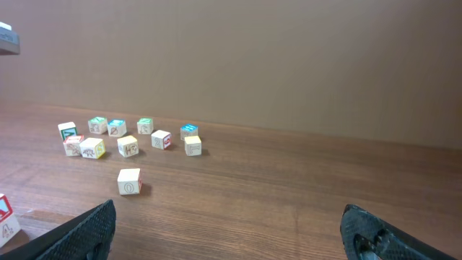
Question: Relative to the gripper, how far over to the left or right is the oval-marked cube @ (92, 147)? No need to be exact.
Answer: left: 26 centimeters

Question: In which direction and by how much should the end effector translate sideways to align with the pale cube @ (128, 180)? No need to be exact.
Answer: left: 16 centimeters

Question: Along the gripper's forward direction, how far do the fingertips have left to the oval-marked cube @ (92, 147)? No need to be exact.
Answer: 32 centimeters

